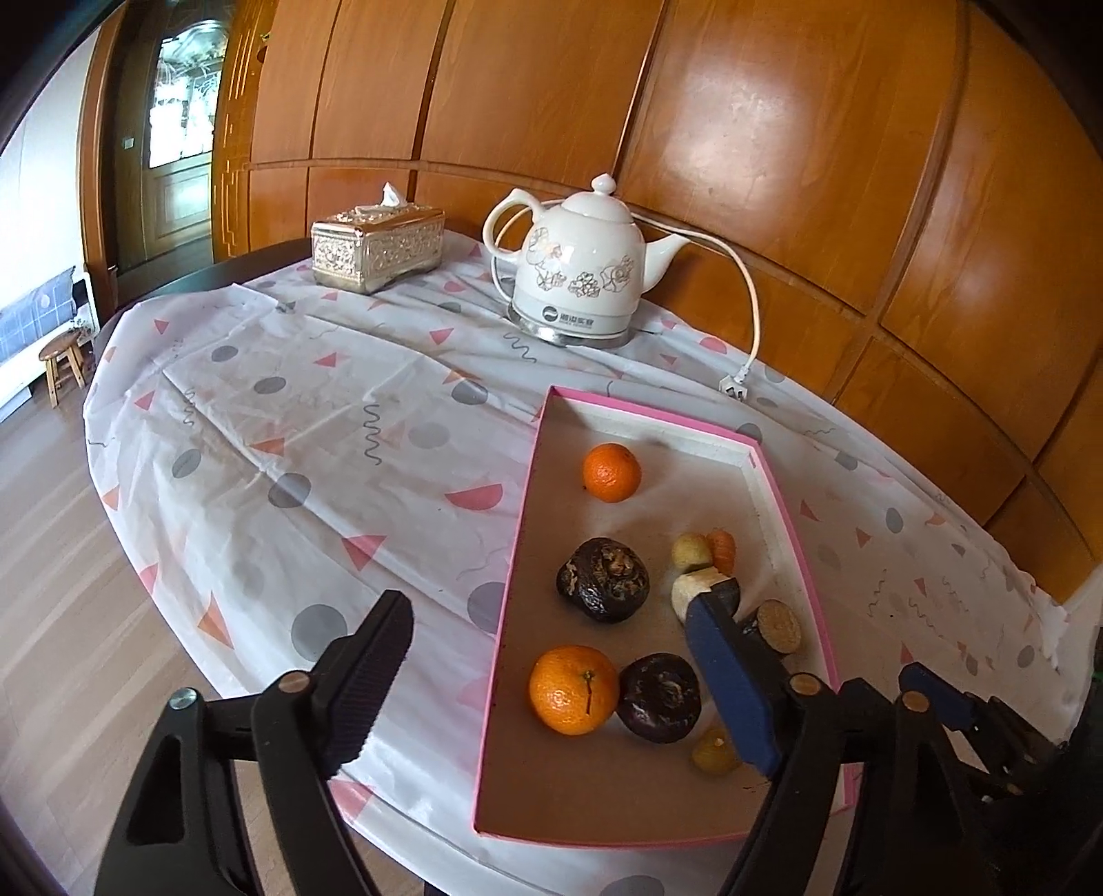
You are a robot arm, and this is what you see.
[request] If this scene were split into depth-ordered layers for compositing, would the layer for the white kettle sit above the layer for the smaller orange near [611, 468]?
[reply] no
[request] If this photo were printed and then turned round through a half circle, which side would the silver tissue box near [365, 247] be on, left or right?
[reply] right
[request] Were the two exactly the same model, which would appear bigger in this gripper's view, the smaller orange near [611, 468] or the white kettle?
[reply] the smaller orange
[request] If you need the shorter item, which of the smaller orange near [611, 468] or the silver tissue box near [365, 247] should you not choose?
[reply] the silver tissue box
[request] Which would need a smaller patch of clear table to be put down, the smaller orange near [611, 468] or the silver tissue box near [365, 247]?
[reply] the smaller orange
